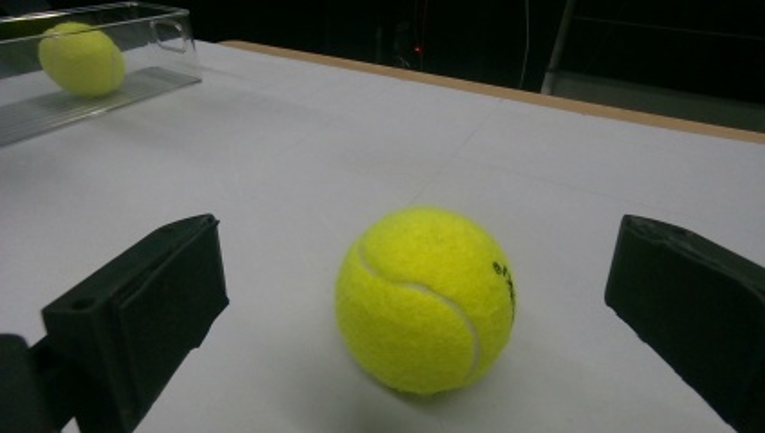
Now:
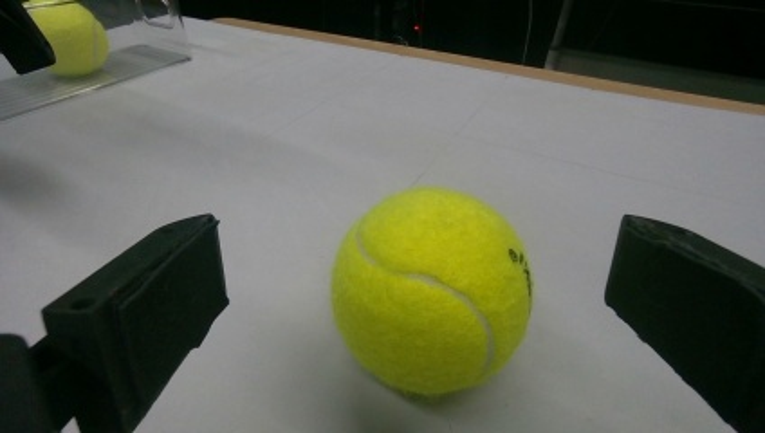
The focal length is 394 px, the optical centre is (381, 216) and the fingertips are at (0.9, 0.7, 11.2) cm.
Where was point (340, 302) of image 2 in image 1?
[343, 307]
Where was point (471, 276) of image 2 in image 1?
[459, 286]
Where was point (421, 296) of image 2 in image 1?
[414, 303]
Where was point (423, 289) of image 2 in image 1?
[417, 296]
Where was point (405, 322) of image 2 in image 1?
[400, 325]
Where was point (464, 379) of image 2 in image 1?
[453, 379]
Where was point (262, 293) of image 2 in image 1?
[269, 300]
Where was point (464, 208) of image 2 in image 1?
[454, 225]
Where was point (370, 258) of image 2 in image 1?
[371, 269]
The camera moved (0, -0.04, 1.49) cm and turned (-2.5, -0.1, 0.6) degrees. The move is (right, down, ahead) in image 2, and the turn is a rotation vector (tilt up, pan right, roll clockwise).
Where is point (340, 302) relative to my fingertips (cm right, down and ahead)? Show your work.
Same point in image 1: (343, 307)
Lens distortion: small, but the point shifts too little to triangulate reliably
Depth ≈ 11.7 cm
Right of the camera = (x - centre x) × depth / focal length = (340 - 381) × 11.7 / 394 = -1.2 cm
Down from the camera = (y - centre y) × depth / focal length = (302 - 216) × 11.7 / 394 = 2.6 cm
Offset = (right, down, depth) - fingertips = (-1.2, 2.6, 11.7) - (0.9, 0.7, 11.2) = (-2.1, 1.9, 0.5) cm
Between the fingers? no
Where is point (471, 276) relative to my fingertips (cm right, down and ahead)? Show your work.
Same point in image 1: (459, 286)
Lens distortion: small
Without the rotation = (459, 286) rotated by (2.5, 0.1, -0.6) degrees = (460, 268)
Parallax in x = 460 - 471 = -11 px
Pixels from centre = 460 - 381 = 79 px
Depth = (focal length × move right - pixels from centre × move ahead) / parallax = (394 × 0 - 79 × 1.49) / (-11) = (0 - 117.71) / (-11) = -117.71 / (-11) = 10.7 cm
Right of the camera = (x - centre x) × depth / focal length = (471 - 381) × 10.7 / 394 = 2.4 cm
Down from the camera = (y - centre y) × depth / focal length = (276 - 216) × 10.7 / 394 = 1.6 cm
Offset = (right, down, depth) - fingertips = (2.4, 1.6, 10.7) - (0.9, 0.7, 11.2) = (1.5, 0.9, -0.5) cm
Between the fingers? yes
